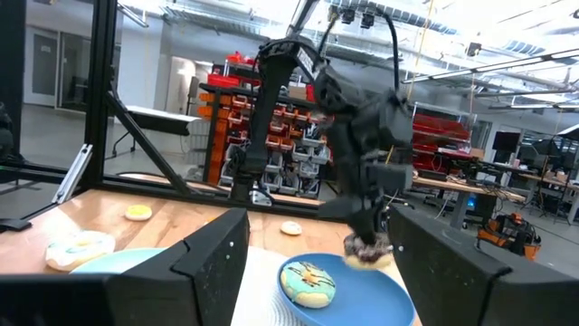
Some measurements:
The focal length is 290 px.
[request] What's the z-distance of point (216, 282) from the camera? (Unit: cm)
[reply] about 7.0 centimetres
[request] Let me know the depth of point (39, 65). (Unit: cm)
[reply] about 377.3 centimetres
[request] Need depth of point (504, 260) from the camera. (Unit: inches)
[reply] about 2.5 inches
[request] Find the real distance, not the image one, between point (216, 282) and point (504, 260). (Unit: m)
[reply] about 0.065 metres
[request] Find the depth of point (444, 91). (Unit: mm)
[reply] about 5029 millimetres
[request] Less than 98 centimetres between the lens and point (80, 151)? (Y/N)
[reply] Y
